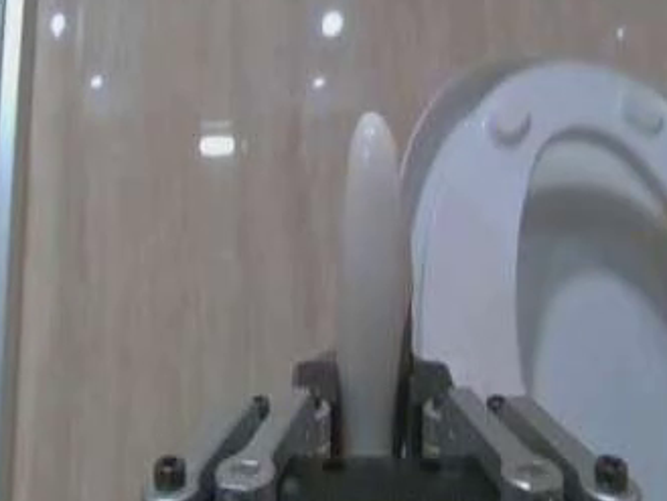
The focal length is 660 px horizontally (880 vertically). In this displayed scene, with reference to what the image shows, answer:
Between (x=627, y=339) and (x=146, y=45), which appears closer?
(x=627, y=339)

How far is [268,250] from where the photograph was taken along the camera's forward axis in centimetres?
79.7

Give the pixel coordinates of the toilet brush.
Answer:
(369,270)

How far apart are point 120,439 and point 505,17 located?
2.184 ft

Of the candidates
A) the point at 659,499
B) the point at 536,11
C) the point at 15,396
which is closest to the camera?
the point at 659,499

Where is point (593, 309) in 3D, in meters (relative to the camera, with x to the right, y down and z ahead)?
(0.249, 0.042, 0.633)

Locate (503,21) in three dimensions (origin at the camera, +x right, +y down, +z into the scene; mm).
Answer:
(248, -251, 939)

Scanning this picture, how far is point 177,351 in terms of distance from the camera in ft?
2.460

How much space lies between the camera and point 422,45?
2.974 feet

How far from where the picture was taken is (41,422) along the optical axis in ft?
2.332

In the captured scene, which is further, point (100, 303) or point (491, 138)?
point (100, 303)

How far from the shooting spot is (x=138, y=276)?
76.5 centimetres

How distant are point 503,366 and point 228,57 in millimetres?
509

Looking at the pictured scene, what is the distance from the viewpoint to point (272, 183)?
0.820 meters

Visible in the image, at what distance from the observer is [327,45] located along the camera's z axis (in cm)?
88.4

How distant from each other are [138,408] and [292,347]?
17.6cm

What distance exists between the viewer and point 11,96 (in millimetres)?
798

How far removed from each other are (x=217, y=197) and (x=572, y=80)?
1.382 feet
